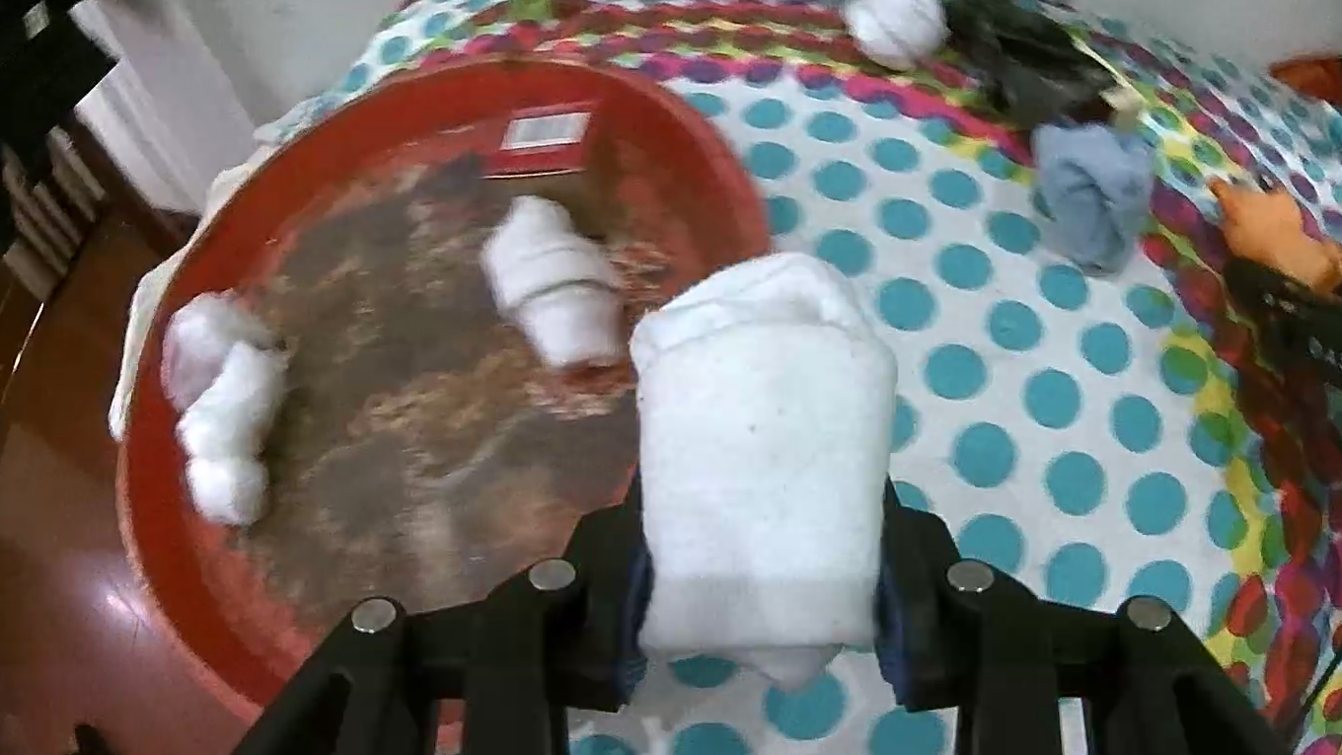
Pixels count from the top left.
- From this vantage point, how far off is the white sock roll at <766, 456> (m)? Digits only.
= 0.085
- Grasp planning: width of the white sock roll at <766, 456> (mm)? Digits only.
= 39
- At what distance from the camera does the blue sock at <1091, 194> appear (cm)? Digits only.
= 21.1
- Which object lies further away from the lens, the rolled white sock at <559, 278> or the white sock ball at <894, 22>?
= white sock ball
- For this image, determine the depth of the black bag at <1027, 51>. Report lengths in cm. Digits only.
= 26.8
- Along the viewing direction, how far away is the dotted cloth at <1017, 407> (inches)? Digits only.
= 8.0
